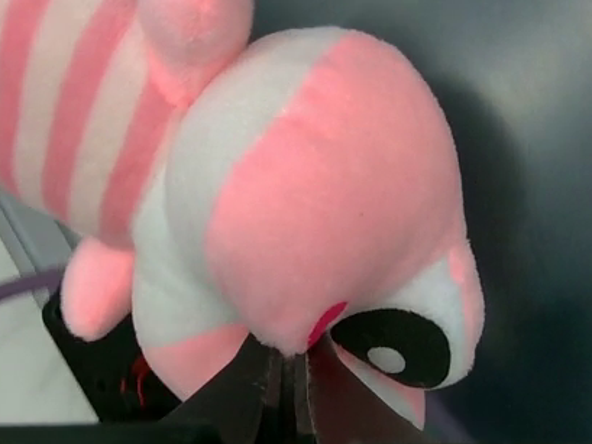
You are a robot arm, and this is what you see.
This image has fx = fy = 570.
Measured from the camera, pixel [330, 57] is 12 cm away.
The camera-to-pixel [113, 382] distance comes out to 23 cm.
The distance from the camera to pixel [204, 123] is 12 cm.
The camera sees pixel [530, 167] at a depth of 17 cm.
